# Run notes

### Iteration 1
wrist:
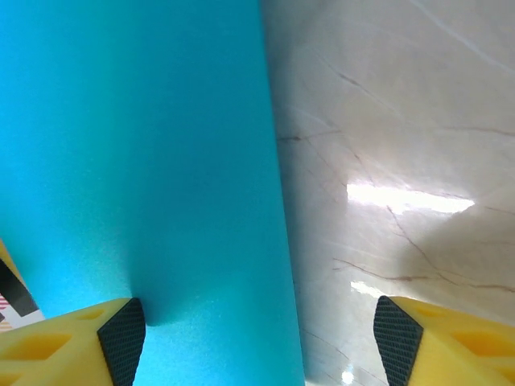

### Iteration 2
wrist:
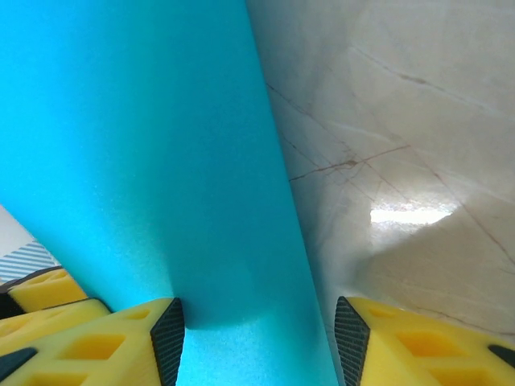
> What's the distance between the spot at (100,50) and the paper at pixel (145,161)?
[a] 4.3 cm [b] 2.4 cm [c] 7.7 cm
b
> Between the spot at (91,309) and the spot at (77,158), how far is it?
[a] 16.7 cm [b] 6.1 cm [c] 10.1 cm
b
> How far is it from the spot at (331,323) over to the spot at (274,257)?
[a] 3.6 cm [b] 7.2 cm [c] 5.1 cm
c
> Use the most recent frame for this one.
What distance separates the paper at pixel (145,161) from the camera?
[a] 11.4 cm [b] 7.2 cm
b
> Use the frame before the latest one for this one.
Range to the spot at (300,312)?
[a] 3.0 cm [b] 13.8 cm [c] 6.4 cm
b
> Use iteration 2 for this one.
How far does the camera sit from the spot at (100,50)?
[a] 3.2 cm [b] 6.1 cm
b
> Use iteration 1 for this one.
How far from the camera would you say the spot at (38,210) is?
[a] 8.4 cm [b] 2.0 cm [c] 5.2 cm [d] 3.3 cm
a
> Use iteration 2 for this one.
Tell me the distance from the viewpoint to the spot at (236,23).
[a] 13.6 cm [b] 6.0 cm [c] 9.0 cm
b
